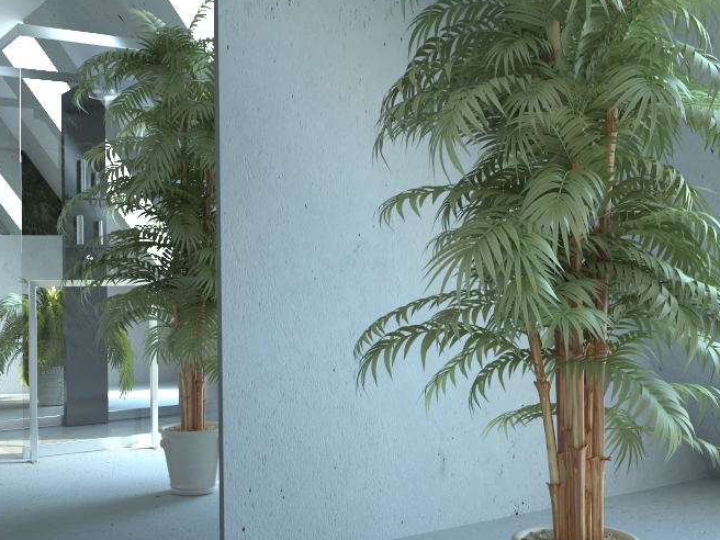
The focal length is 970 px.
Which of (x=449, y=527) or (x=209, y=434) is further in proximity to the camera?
(x=449, y=527)

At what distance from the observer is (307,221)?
9.90 ft

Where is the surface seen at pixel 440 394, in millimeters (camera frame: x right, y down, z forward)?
(273, 422, 3294)

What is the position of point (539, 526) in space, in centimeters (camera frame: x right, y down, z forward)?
(42, 61, 230)

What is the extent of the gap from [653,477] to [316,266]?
1.77 metres

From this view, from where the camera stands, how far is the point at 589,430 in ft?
7.18

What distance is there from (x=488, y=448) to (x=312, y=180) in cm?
115

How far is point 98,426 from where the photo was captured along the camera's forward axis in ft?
8.75

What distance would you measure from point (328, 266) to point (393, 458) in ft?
2.21

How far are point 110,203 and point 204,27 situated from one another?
1.96 ft

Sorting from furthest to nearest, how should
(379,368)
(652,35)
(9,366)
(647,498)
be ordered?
1. (647,498)
2. (379,368)
3. (9,366)
4. (652,35)

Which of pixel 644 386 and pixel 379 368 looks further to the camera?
pixel 379 368

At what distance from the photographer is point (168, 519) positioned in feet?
9.10

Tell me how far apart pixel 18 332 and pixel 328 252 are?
3.17 feet

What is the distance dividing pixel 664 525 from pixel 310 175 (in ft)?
5.53

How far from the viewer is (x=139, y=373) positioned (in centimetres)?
273

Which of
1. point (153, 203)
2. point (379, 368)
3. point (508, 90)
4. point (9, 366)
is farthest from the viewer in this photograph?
point (379, 368)

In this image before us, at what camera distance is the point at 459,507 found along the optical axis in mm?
3330

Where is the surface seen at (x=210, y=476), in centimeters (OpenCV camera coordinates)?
(-44, 60, 285)

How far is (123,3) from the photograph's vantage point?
2.72 m

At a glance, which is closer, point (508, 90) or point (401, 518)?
point (508, 90)

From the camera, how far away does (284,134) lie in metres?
2.98

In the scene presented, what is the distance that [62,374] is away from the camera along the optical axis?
8.58ft
